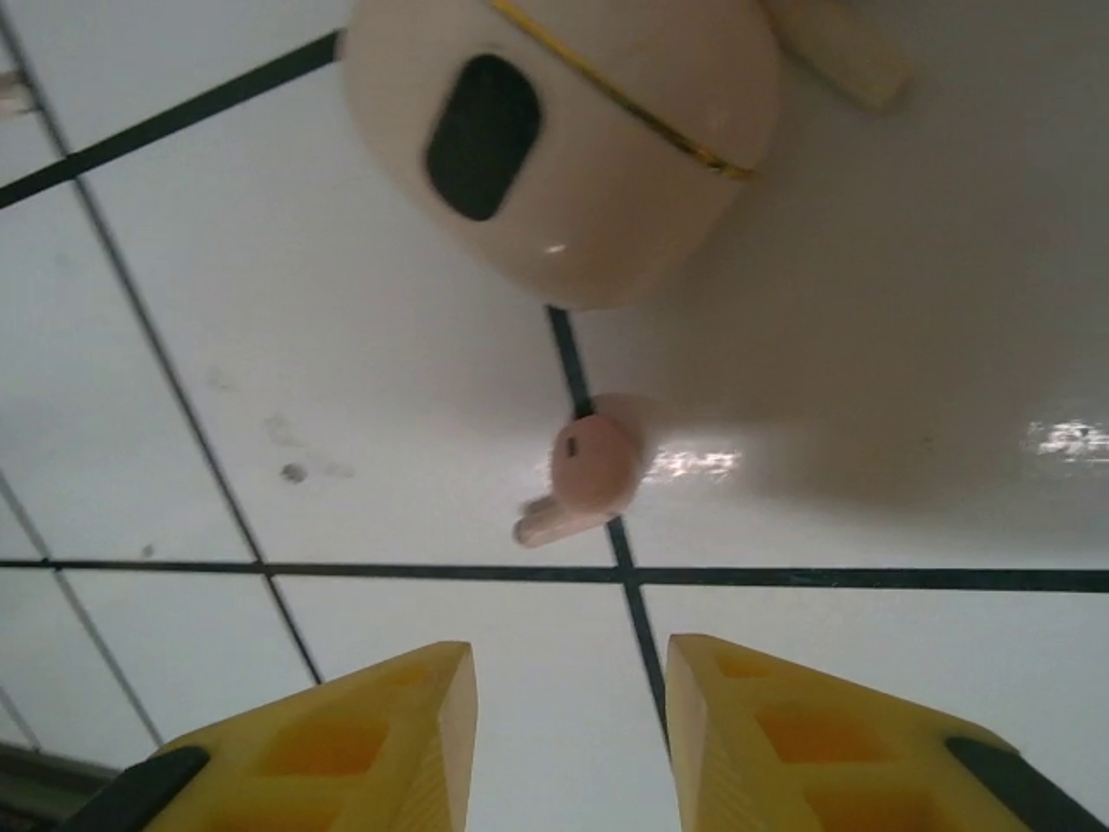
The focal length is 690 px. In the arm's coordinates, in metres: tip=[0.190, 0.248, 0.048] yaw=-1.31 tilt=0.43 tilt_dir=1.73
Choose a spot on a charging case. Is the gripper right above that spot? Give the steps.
Charging case: pixel (579, 137)
Where the gripper would land: (650, 536)
Gap right in the picture ≈ -0.002 m
Gap up in the picture ≈ 0.068 m
Picture right, in the arm's axes = (cos(yaw), sin(yaw)) = (cos(-1.31), sin(-1.31)) = (0.258, -0.966)
Picture up, in the arm's axes = (-sin(yaw), cos(yaw)) = (0.966, 0.258)
Move = gap right * picture right + gap up * picture up = -0.002 * (0.258, -0.966) + 0.068 * (0.966, 0.258) = (0.065, 0.019) m
Target = tip + move = (0.190, 0.248) + (0.065, 0.019) = (0.255, 0.267) m
Length of the move = sqrt(0.065^2 + 0.019^2) = 0.068 m
Lined up (within 0.02 m)? 0.068 >= 0.02, so no
